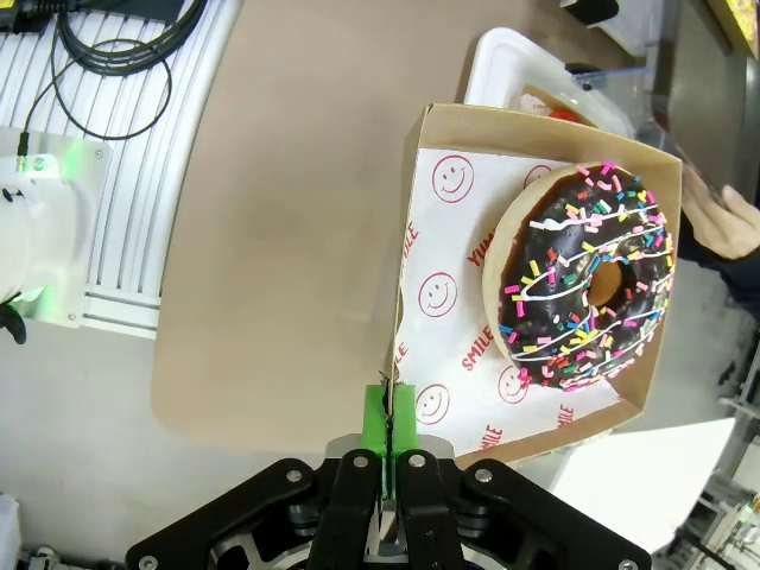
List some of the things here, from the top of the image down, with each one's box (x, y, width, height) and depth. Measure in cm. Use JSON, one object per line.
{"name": "white plastic container", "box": [464, 27, 170, 111], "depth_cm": 44.3}
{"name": "white plastic container", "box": [0, 175, 87, 127], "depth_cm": 33.1}

